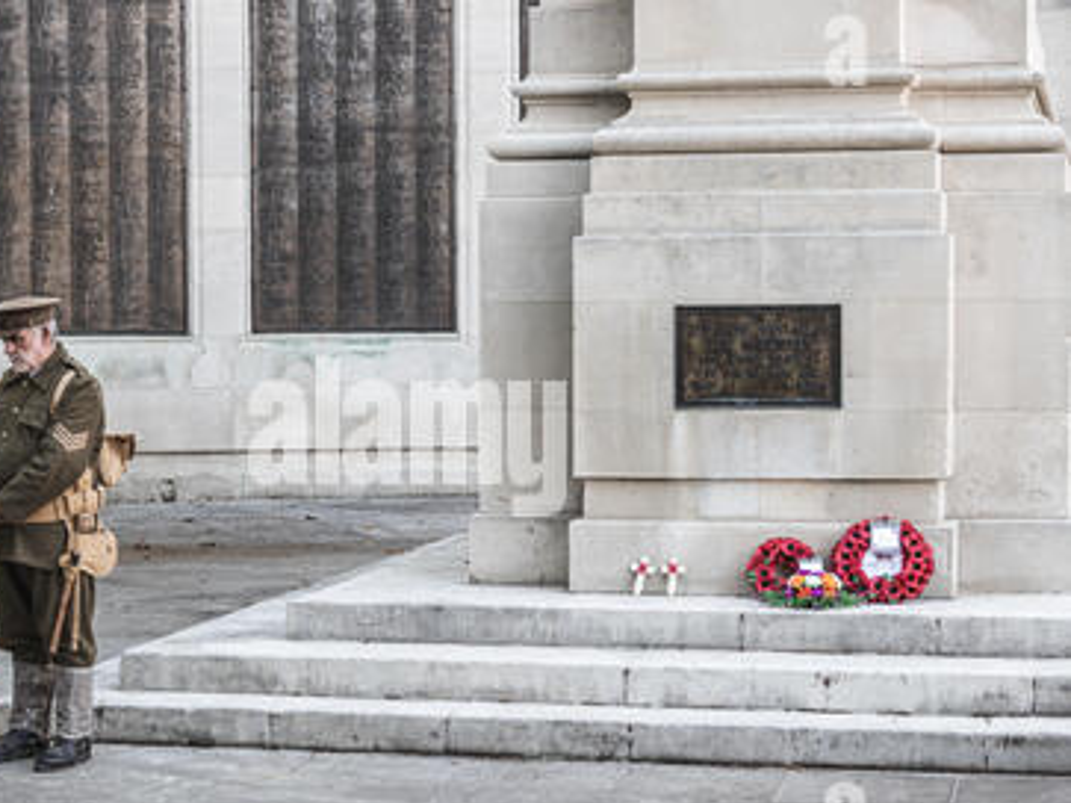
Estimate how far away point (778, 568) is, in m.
18.41
